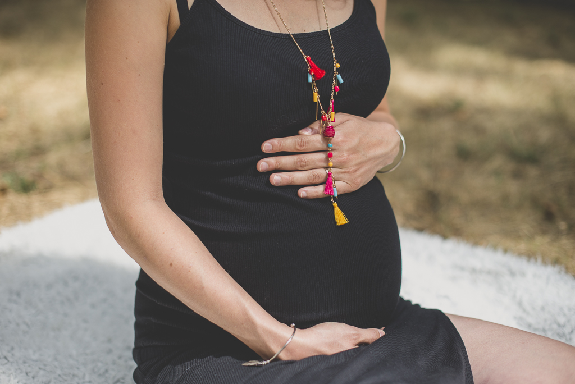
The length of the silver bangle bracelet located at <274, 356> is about 60 mm.
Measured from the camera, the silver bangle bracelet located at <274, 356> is 514 mm away.
